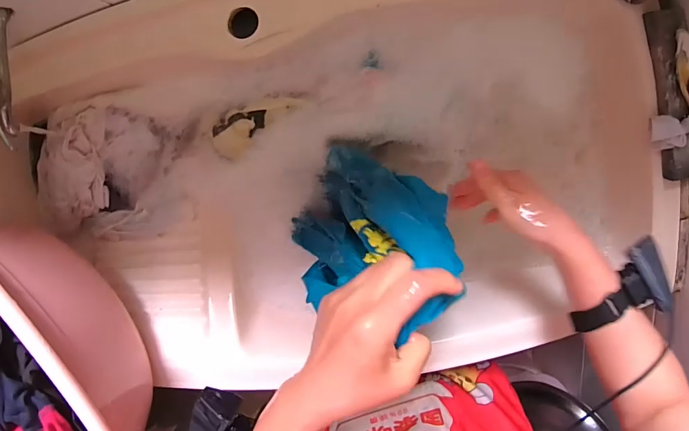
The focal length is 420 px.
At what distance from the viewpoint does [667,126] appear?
0.373 meters

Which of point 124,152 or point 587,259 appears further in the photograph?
point 124,152

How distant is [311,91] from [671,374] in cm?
50.8

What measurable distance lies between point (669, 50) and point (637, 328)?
0.314m

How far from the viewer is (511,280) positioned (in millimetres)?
540

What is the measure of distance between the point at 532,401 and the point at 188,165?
3.003 feet

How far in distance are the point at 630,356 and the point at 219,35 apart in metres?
0.520

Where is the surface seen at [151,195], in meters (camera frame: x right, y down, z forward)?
(-0.269, -0.019, 0.550)

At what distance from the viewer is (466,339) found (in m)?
0.500

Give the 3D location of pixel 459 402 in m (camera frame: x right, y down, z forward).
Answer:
(0.161, 0.277, 0.556)

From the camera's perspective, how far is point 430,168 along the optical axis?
21.45 inches

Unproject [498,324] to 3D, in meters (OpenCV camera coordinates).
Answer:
(0.188, 0.142, 0.494)

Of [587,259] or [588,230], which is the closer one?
[587,259]

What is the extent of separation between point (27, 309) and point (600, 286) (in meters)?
0.506

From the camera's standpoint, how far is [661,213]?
0.435 metres

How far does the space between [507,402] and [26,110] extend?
0.851 metres

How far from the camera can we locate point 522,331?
1.599 ft

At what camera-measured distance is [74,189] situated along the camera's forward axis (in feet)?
1.627

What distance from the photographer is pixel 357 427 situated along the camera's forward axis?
0.569 metres

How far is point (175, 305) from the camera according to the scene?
527 mm
